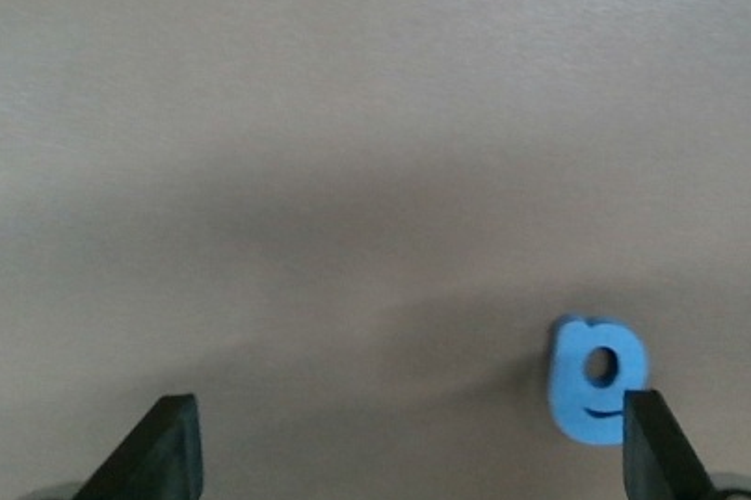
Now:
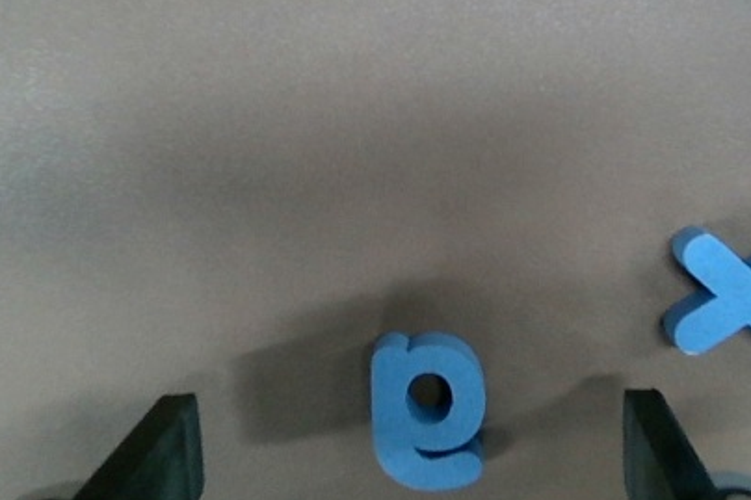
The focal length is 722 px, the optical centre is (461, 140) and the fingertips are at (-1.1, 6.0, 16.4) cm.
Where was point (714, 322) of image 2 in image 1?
out of view
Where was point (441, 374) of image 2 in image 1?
[613, 349]
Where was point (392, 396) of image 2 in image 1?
[571, 363]
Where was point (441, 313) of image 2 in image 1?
[614, 301]
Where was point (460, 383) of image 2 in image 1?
[626, 358]
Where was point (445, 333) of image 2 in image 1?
[618, 317]
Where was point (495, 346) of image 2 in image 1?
[656, 332]
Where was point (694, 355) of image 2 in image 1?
out of view
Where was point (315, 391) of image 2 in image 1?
[504, 354]
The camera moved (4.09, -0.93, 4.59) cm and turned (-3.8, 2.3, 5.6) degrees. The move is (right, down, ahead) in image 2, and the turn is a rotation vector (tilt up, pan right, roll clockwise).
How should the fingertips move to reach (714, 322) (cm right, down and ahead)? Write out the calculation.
In image 1: out of view, so can't triangulate
Estimated depth ≈ 14.4 cm
Right of the camera = (x - centre x) · depth / focal length = (714 - 461) · 14.4 / 722 = 5.0 cm
Down from the camera = (y - centre y) · depth / focal length = (322 - 140) · 14.4 / 722 = 3.6 cm
From the fingertips = (right, down, depth) - fingertips = (5.0, 3.6, 14.4) - (-1.1, 6.0, 16.4) = (6.1, -2.4, -2.0) cm
If I closed now, would that point be between the fingertips? no
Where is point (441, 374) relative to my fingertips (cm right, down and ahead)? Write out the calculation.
In image 1: (613, 349)
Lens distortion: small
With the camera's turn undone = (613, 349) rotated by (3.8, -2.3, -5.6) degrees = (598, 283)
Disparity in x = 598 - 441 = 157 px
Pixels from centre = 598 - 461 = 137 px
Depth = (focal length · move right - pixels from centre · move ahead) / disparity = (722 · 4.09 - 137 · 4.59) / 157 = (2952.98 - 628.83) / 157 = 2324.15 / 157 = 14.8 cm
Right of the camera = (x - centre x) · depth / focal length = (441 - 461) · 14.8 / 722 = -0.4 cm
Down from the camera = (y - centre y) · depth / focal length = (374 - 140) · 14.8 / 722 = 4.8 cm
From the fingertips = (right, down, depth) - fingertips = (-0.4, 4.8, 14.8) - (-1.1, 6.0, 16.4) = (0.7, -1.2, -1.6) cm
If I closed now, would that point be between the fingertips? maybe
